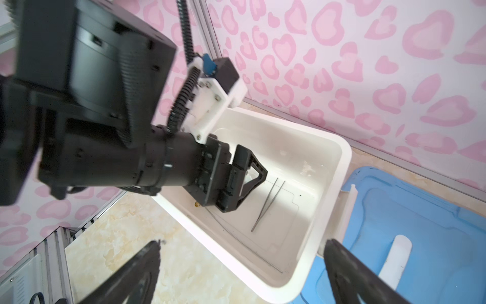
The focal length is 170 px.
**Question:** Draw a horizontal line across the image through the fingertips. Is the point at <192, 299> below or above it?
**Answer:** Below.

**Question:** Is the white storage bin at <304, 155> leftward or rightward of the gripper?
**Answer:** Right.

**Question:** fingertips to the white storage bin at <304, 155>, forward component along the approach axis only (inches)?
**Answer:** 9.3 inches.

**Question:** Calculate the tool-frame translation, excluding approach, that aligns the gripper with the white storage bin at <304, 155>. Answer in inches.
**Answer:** 5.0 inches to the right and 2.7 inches down.

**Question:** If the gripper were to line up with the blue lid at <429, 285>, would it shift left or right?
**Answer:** Right.

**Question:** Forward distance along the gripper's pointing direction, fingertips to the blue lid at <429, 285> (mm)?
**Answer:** 85 millimeters.

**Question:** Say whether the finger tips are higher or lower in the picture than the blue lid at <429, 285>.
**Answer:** Higher.

